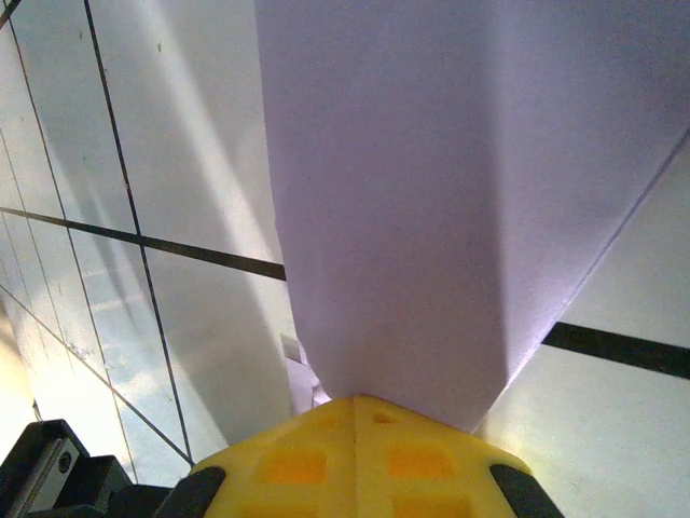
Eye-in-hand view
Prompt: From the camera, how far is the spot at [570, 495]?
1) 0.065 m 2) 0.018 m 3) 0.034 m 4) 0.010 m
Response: 1

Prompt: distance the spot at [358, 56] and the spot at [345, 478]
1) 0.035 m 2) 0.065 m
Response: 2

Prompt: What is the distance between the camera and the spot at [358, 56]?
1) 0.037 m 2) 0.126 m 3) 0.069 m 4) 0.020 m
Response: 3

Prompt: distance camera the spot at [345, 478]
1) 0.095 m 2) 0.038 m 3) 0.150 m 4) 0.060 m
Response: 4

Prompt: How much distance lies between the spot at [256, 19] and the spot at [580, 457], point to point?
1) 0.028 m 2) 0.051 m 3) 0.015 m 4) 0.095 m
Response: 4

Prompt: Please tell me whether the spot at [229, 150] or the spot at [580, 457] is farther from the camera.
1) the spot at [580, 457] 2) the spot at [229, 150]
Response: 2

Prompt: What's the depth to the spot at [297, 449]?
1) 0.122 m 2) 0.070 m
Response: 2

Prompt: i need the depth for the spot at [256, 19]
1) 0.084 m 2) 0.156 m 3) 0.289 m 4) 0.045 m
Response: 1

